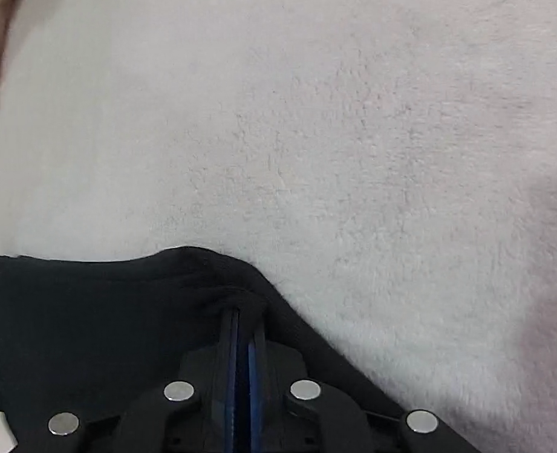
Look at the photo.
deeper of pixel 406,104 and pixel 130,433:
Pixel 406,104.
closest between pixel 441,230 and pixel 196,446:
Pixel 196,446.
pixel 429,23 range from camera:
86 millimeters.
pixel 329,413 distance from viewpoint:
68 millimeters.
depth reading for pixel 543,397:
72 millimeters.
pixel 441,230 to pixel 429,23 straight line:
57 millimeters.
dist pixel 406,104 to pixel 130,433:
101 millimeters.
